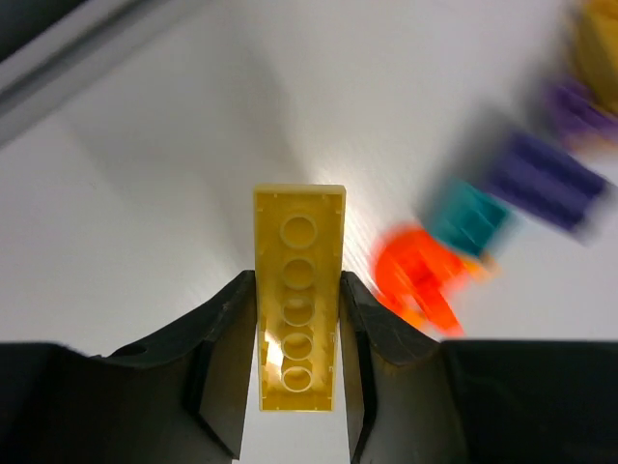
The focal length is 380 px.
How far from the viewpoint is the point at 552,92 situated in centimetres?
19.8

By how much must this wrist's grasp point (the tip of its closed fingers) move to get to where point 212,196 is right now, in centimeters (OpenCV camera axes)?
(-4.6, -3.8, 4.9)

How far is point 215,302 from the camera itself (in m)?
0.11

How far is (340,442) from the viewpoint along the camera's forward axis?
270 mm

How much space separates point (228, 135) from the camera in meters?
0.19

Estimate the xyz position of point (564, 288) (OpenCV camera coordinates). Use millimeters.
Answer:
(166, 34, 244)

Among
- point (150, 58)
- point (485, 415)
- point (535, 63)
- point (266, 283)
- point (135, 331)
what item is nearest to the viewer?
point (485, 415)

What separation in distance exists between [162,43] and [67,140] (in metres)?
0.07

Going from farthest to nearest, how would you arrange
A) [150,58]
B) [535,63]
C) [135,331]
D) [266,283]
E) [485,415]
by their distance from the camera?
[135,331] → [535,63] → [150,58] → [266,283] → [485,415]

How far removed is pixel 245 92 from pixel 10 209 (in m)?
0.13

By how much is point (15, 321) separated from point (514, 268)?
295mm

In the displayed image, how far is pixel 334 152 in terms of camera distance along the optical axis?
0.20 metres

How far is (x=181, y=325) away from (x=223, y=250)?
0.12m

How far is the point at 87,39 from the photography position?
175 mm

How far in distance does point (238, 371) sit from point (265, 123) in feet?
0.41

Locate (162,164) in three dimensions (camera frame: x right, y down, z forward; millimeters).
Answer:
(-75, -36, 190)

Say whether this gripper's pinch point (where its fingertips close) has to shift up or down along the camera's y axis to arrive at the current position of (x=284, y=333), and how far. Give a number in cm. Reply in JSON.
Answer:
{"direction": "down", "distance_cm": 2.0}

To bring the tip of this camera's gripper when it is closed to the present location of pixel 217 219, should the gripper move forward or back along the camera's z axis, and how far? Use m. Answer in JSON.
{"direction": "forward", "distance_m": 0.053}

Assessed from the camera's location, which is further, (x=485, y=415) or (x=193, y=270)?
(x=193, y=270)

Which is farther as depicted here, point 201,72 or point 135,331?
point 135,331

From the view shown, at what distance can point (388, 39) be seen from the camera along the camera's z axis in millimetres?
181

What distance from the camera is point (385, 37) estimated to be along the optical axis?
7.13 inches

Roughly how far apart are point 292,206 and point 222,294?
0.119 ft

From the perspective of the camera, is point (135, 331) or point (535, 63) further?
point (135, 331)

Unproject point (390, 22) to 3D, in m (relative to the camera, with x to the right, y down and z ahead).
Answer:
(0.038, -0.102, 0.179)

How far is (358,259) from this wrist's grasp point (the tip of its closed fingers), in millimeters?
78

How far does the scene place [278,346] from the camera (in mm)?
143
